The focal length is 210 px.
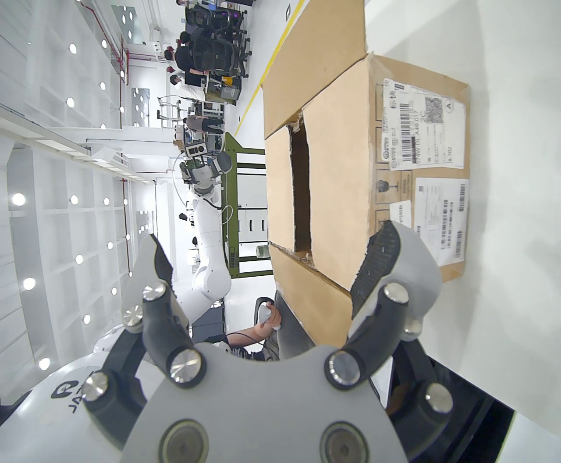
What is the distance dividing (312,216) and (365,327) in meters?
0.24

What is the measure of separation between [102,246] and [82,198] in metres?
1.48

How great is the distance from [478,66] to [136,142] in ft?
21.91

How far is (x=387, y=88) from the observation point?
0.19 meters

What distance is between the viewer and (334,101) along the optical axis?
0.22 m

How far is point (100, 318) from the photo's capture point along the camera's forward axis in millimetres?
5624

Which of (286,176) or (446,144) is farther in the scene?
(286,176)

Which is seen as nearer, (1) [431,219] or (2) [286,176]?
(1) [431,219]

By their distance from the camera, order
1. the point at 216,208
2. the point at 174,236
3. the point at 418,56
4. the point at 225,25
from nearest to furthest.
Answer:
the point at 418,56 < the point at 216,208 < the point at 225,25 < the point at 174,236

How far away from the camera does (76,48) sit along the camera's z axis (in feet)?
14.25

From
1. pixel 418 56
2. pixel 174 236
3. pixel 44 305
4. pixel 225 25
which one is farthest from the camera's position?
pixel 174 236

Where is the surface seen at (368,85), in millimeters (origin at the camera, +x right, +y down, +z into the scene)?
(88, -124, 180)

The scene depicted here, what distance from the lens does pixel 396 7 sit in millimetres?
294

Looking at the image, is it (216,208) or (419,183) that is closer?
(419,183)

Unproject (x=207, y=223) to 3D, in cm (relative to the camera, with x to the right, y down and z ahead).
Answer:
(-21.3, 0.1, 69.4)

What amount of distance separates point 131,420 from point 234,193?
0.99m

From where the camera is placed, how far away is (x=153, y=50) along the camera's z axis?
18.315 ft

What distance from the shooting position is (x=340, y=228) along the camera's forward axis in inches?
9.34

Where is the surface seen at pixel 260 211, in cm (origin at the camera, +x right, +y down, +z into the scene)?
(-11.8, -11.2, 213.6)

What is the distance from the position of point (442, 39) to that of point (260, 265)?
128.0cm

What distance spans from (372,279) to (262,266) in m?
1.31

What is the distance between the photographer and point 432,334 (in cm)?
29.2

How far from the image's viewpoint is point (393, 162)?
201 mm
